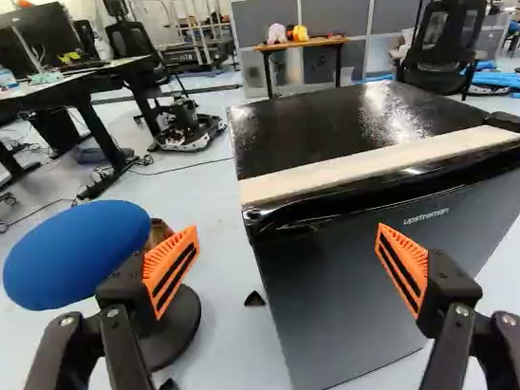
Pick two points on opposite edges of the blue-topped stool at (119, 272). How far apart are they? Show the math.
Physical span ~ 57.5 cm
Edges: (33, 229), (199, 312)
Apparent span = sqrt((199 - 33)**2 + (312 - 229)**2) = 186 px
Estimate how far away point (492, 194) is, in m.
0.321
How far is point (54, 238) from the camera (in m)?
0.497
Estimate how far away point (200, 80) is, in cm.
446.6
